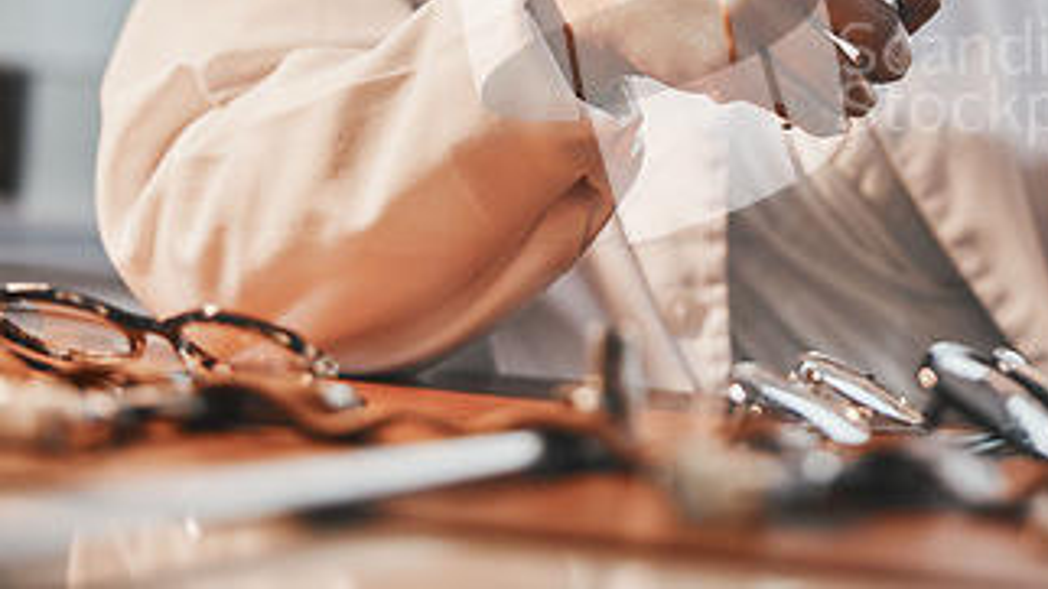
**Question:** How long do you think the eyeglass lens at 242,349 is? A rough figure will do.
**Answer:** 5 cm end to end.

